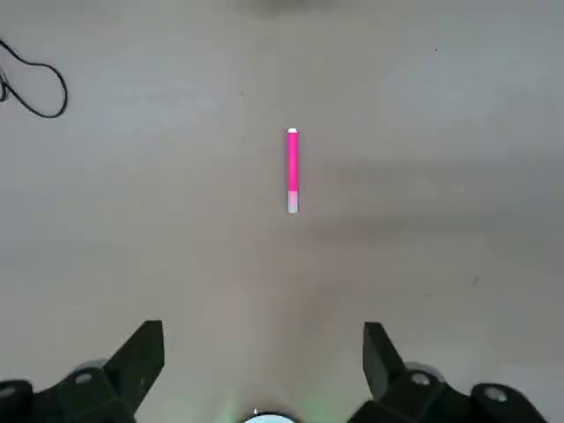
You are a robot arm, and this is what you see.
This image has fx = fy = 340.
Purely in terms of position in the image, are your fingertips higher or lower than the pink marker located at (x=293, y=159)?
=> lower
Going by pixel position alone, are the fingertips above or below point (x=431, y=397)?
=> above
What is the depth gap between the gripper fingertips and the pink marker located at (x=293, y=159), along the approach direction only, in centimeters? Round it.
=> 39
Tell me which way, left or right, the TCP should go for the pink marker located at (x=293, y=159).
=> right
